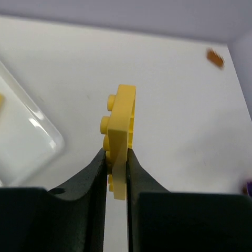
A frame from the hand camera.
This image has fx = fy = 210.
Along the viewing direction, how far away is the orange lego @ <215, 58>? 23.4 inches
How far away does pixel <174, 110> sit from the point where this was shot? 18.7 inches
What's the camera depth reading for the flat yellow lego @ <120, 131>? 4.0 inches
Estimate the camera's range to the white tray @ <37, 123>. 12.5 inches
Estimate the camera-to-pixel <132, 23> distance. 16.6 inches
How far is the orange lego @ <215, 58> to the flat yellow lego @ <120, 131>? 23.3 inches
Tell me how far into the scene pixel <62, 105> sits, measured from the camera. 13.6 inches
